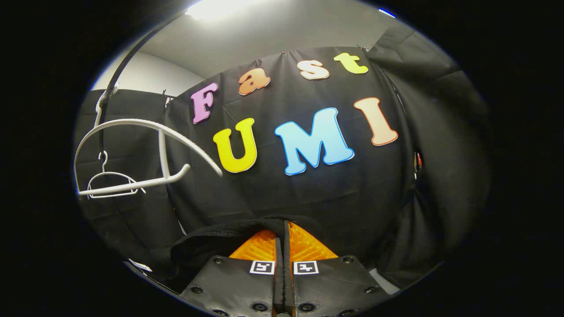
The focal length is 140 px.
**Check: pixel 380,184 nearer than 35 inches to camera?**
Yes.

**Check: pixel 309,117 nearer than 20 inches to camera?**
No.

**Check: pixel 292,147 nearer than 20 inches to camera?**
No.

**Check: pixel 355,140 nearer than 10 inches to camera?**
No.

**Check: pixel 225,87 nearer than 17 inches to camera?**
No.

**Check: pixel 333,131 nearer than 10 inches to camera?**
No.

